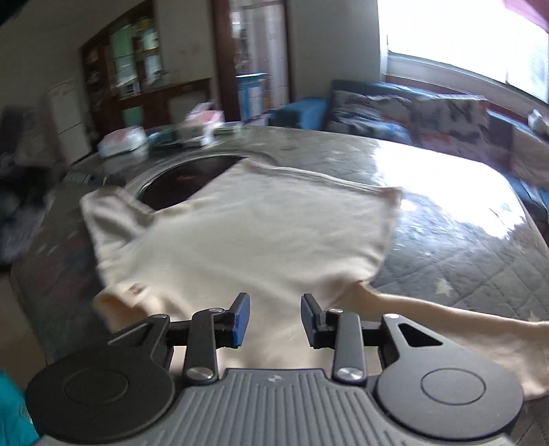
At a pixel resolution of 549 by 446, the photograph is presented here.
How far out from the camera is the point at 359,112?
1.62m

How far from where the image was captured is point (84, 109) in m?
3.24

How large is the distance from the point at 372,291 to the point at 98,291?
0.28 m

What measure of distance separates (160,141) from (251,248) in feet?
1.72

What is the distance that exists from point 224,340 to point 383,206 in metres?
0.28

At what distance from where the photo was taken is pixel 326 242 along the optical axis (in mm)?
267

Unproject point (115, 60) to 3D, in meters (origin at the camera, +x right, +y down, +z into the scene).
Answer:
(-2.756, -3.095, 2.968)

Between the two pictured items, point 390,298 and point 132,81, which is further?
point 132,81

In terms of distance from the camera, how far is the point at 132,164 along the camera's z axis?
541mm

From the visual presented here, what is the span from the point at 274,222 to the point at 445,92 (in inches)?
94.85

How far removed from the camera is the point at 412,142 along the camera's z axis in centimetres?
153.3

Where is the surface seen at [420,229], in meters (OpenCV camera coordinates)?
(0.182, -0.012, 0.281)

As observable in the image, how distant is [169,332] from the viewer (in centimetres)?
8.7

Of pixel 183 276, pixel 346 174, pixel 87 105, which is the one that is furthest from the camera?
pixel 87 105

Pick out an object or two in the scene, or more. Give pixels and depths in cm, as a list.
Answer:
- dark inset disc [181,183]: 42.8 cm
- round table [463,240]: 25.8 cm

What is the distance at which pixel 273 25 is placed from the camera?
327.7 cm

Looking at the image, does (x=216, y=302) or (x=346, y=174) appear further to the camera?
(x=346, y=174)

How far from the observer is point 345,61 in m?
1.67
